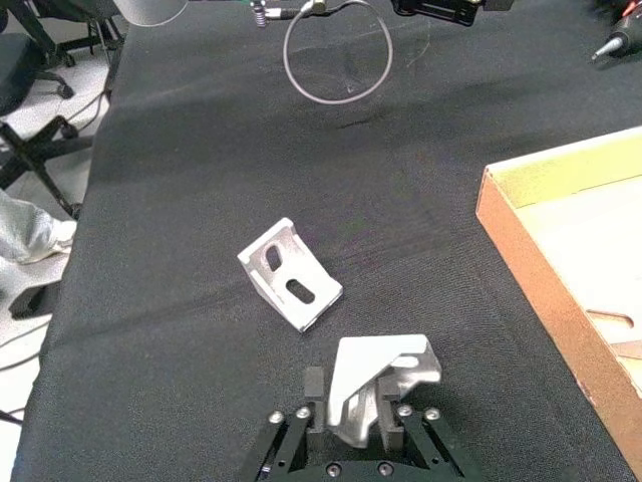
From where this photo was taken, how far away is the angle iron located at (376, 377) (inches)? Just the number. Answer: 5.9
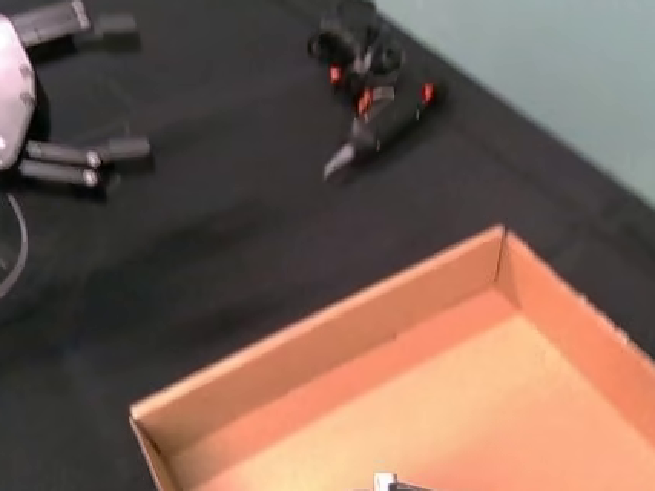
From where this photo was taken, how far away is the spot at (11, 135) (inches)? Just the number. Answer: 11.1
